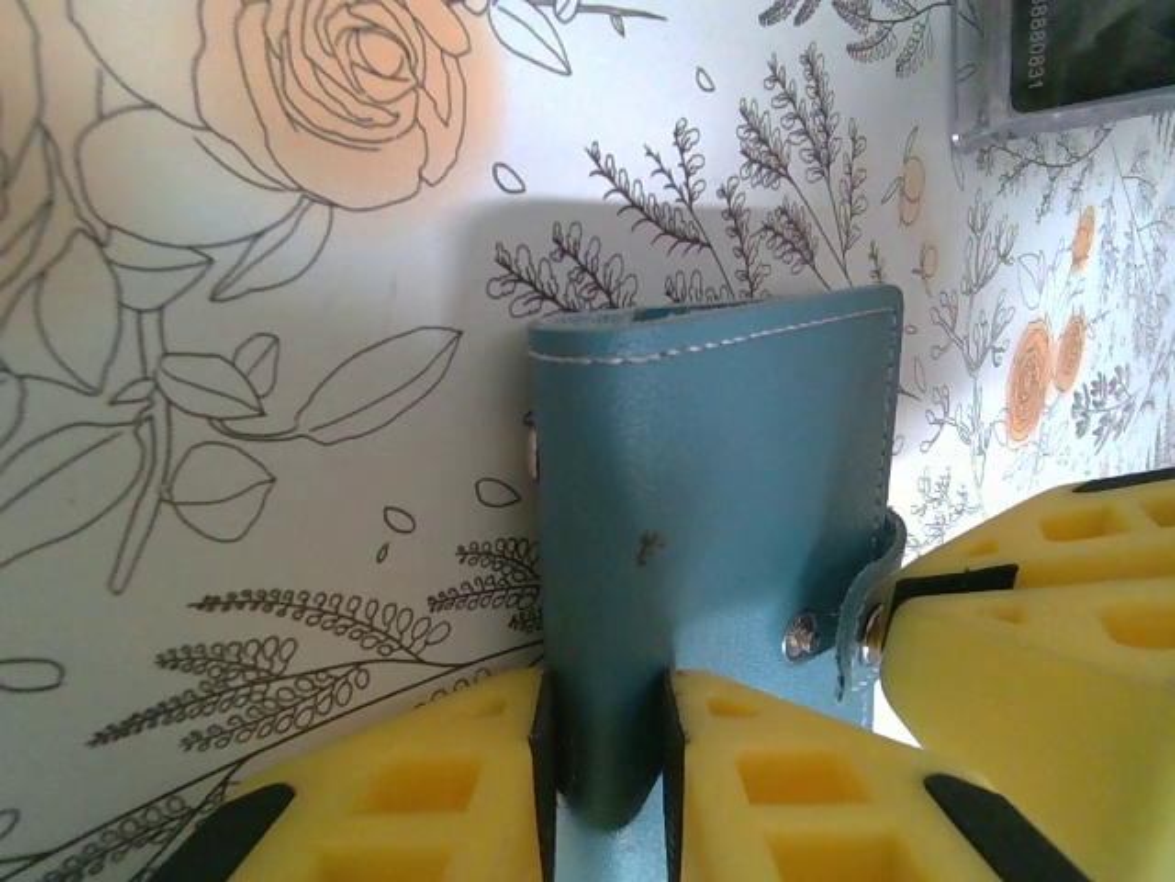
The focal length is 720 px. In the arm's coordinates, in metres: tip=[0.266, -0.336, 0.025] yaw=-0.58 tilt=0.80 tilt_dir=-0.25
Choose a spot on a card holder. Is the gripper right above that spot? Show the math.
Card holder: pixel (716, 478)
Going straight down, the gripper lands at: (607, 704)
Gap right in the picture ≈ 0.010 m
Gap up in the picture ≈ 0.030 m
Picture right, in the arm's axes = (cos(yaw), sin(yaw)) = (cos(-0.58), sin(-0.58)) = (0.836, -0.548)
Picture up, in the arm's axes = (-sin(yaw), cos(yaw)) = (0.548, 0.836)
Move = gap right × picture right + gap up × picture up = 0.010 × (0.836, -0.548) + 0.030 × (0.548, 0.836) = (0.025, 0.020) m
Target = tip + move = (0.266, -0.336) + (0.025, 0.020) = (0.291, -0.316) m
Distance to move = √(0.025² + 0.020²) = 0.032 m
Lined up (within 0.02 m)? 0.032 ≥ 0.02, so no
